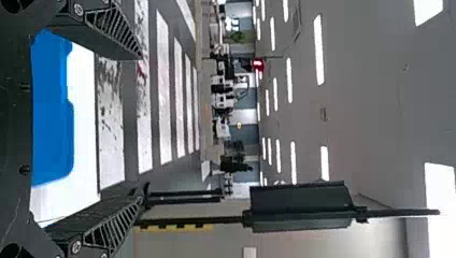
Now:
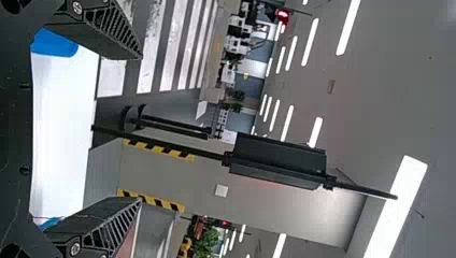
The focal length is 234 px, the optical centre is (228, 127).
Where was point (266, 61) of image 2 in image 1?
[254, 107]
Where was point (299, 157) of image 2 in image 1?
[320, 196]
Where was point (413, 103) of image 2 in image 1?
[409, 110]
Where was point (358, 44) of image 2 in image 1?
[335, 70]
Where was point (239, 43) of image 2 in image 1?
[225, 98]
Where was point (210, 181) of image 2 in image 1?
[235, 246]
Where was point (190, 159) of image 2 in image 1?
[208, 229]
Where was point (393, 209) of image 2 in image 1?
[439, 224]
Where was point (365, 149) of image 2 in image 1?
[381, 167]
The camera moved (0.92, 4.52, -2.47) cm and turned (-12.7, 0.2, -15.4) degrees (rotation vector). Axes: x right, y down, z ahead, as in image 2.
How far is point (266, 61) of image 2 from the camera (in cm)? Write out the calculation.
In image 1: (254, 107)
Lens distortion: small
With the camera's turn undone = (254, 107) rotated by (12.7, -0.2, 15.4) degrees = (266, 62)
Disparity in y = 62 - 61 = 1 px, too small to triangulate
Estimated depth ≈ 1190.3 cm
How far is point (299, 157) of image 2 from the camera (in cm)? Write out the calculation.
In image 1: (320, 196)
Lens distortion: small
With the camera's turn undone = (320, 196) rotated by (12.7, -0.2, 15.4) degrees = (301, 163)
Disparity in y = 163 - 157 = 6 px, too small to triangulate
Estimated depth ≈ 173.6 cm
